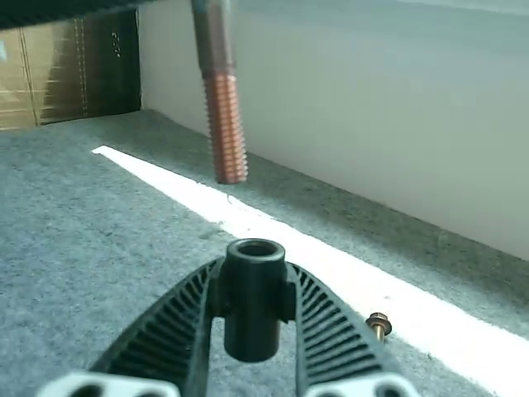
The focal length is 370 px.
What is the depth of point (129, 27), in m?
0.70
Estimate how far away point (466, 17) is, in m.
0.38
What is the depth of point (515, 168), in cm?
39.8
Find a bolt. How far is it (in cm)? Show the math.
Position in the image: (377, 322)
Edges: (372, 313), (387, 334)
Size in pixels = √((387 - 372)² + (334 - 313)²) = 26 px
True size ≈ 1.9 cm
Depth = focal length · true size / size in pixels = 370 · 1.9 / 26 = 27.0 cm
